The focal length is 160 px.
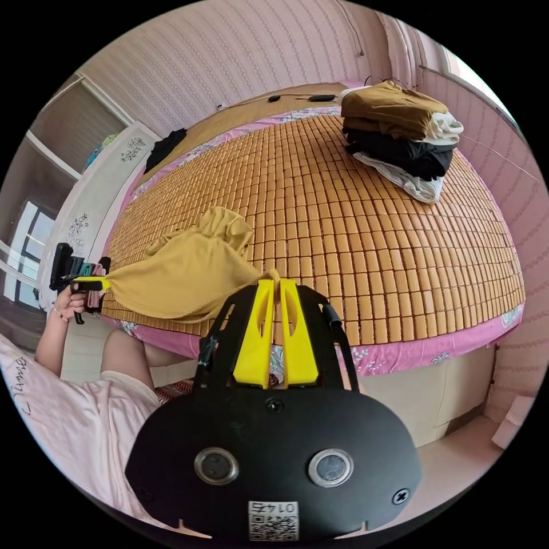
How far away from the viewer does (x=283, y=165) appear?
0.382 m

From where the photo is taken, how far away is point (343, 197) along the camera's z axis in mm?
292

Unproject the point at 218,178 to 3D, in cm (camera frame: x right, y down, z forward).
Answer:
(-19.0, -34.1, 45.4)

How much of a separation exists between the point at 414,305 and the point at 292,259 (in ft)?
0.743

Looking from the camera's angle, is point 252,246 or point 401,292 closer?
point 401,292

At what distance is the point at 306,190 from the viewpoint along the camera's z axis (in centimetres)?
32.5

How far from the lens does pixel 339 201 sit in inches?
11.57

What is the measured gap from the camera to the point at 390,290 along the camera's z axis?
220mm

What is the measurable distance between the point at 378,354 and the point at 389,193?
320 mm

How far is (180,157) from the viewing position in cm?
71.2

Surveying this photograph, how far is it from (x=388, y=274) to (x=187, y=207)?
0.588 m

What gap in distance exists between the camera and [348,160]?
0.321 metres

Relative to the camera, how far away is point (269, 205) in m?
0.342

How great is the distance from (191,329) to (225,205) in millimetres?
324

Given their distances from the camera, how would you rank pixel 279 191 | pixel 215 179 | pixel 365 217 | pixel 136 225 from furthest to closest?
1. pixel 136 225
2. pixel 215 179
3. pixel 279 191
4. pixel 365 217

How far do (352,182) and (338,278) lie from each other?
0.765 feet

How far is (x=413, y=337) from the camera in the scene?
0.188 meters

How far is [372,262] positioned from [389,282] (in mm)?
44

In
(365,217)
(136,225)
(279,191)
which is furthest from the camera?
(136,225)

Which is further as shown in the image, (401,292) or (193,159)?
(193,159)

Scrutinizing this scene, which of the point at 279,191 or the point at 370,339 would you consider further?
the point at 279,191

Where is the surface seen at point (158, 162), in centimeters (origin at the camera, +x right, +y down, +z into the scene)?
(-96.4, -96.7, 89.2)

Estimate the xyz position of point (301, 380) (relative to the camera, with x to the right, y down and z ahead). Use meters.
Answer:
(0.010, 0.040, 0.056)
